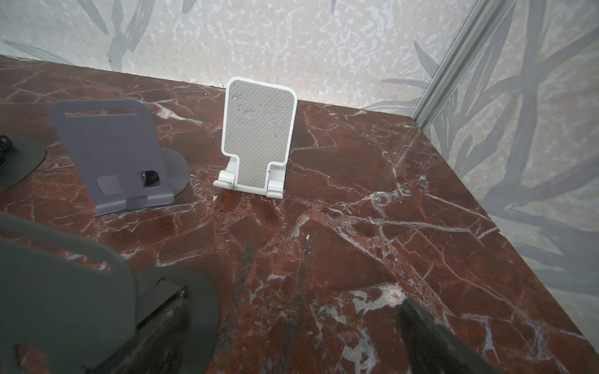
How much more remote from the camera is the point at [90, 40] than the point at [512, 329]? (Unit: mm) A rough figure will do.
173 mm
Depth estimate for the point at [438, 26], please. (Unit: mm) A rough figure will do.
363 mm
The point at [45, 123] farther than the point at [220, 293] by? (Unit: mm) A rough figure will do.
86 mm
